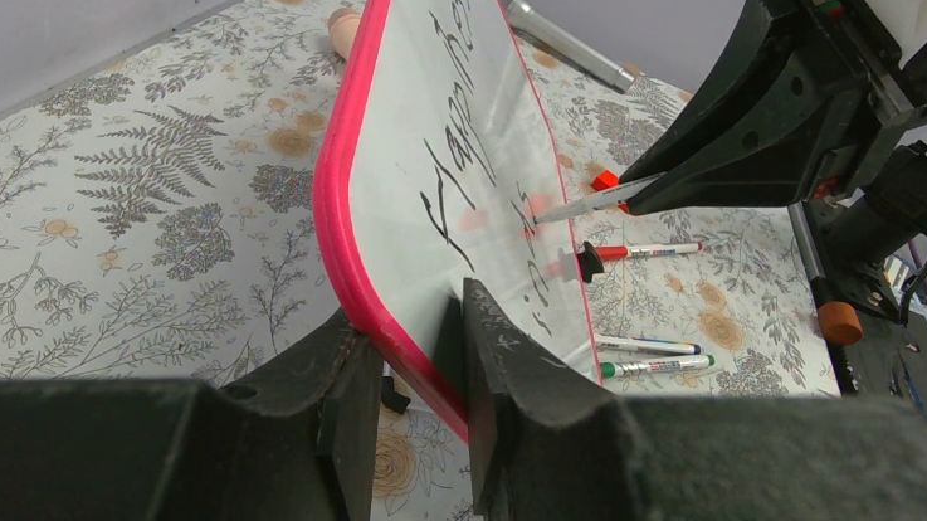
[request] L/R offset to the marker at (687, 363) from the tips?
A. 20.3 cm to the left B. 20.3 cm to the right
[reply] B
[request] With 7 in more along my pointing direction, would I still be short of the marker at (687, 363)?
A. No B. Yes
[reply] A
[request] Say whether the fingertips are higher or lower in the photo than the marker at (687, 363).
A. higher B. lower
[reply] A
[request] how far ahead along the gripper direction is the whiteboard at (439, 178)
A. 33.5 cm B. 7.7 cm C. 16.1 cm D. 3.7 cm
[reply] D
